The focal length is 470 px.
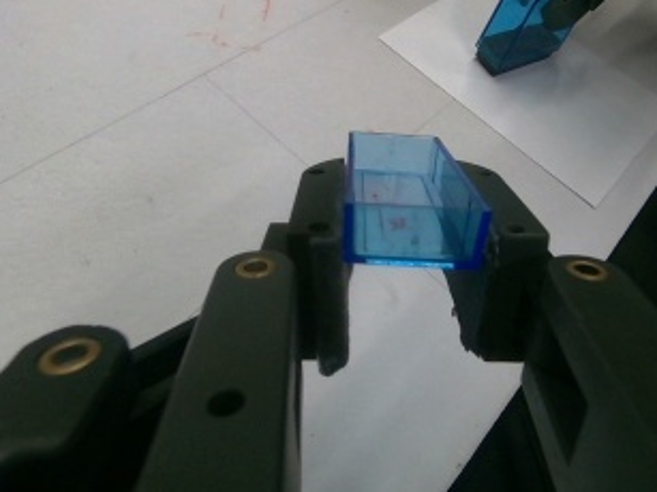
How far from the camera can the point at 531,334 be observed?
0.083m

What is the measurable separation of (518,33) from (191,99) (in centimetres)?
16.8

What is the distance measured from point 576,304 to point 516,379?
122mm

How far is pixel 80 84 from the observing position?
21.9 cm

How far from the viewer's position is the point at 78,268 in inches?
7.05

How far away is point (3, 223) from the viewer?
18.4 centimetres

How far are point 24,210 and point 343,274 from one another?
158mm

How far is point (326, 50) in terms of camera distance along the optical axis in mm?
248

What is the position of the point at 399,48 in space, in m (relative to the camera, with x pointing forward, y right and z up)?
(0.255, 0.040, 0.110)

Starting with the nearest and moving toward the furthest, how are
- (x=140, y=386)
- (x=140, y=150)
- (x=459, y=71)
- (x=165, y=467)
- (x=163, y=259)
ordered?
(x=165, y=467)
(x=140, y=386)
(x=163, y=259)
(x=140, y=150)
(x=459, y=71)

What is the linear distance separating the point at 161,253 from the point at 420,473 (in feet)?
0.411

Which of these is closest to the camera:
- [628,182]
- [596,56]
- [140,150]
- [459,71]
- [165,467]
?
[165,467]

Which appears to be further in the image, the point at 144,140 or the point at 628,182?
the point at 628,182

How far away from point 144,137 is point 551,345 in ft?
0.620

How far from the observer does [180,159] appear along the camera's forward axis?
20.6 cm

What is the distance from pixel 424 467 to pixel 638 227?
163 millimetres

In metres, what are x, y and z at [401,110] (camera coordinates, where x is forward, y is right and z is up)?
(0.234, 0.037, 0.069)

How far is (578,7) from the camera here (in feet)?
0.713

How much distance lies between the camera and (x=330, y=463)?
0.514 feet

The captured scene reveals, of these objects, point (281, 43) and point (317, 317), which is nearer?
point (317, 317)

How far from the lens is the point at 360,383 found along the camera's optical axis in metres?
0.170

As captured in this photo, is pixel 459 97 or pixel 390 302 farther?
pixel 459 97

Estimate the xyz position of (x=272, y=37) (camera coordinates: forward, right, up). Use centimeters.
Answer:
(24.8, -2.9, 11.1)
